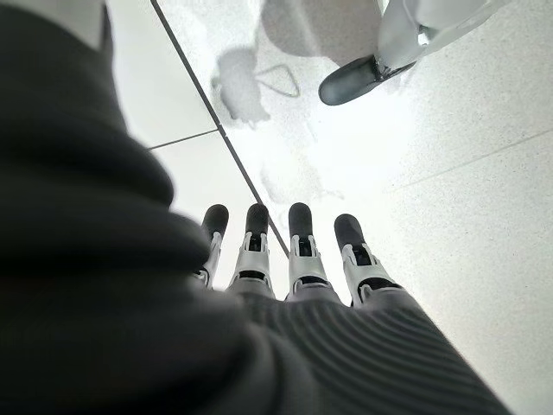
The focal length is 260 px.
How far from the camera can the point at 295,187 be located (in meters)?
0.53

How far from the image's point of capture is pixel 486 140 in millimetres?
446

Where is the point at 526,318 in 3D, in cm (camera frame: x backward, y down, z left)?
(-52.7, 23.3, -58.2)

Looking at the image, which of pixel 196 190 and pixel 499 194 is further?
pixel 499 194

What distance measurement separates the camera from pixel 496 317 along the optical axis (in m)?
0.54

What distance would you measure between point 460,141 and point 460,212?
135 millimetres

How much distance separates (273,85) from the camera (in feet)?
1.56

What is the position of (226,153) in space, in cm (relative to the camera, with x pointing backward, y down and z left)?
(-44.7, -9.8, 4.8)

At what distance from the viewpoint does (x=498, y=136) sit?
440 mm

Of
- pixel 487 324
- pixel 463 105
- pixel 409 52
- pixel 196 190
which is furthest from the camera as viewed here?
pixel 487 324

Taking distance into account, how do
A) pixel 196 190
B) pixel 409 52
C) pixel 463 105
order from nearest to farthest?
pixel 409 52 → pixel 196 190 → pixel 463 105

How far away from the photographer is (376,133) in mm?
475

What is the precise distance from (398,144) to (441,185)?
115mm

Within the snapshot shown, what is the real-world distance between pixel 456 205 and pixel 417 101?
8.34 inches

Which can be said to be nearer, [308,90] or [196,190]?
[196,190]

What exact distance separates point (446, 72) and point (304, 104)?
0.24m

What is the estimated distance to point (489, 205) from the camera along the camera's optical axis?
0.48m

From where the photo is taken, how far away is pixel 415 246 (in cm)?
52.8

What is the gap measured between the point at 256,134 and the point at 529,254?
0.59 metres

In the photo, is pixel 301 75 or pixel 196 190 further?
pixel 301 75

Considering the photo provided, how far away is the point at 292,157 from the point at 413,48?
276 mm

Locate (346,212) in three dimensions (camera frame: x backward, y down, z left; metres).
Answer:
(-0.531, 0.005, -0.193)

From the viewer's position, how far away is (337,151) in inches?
19.53
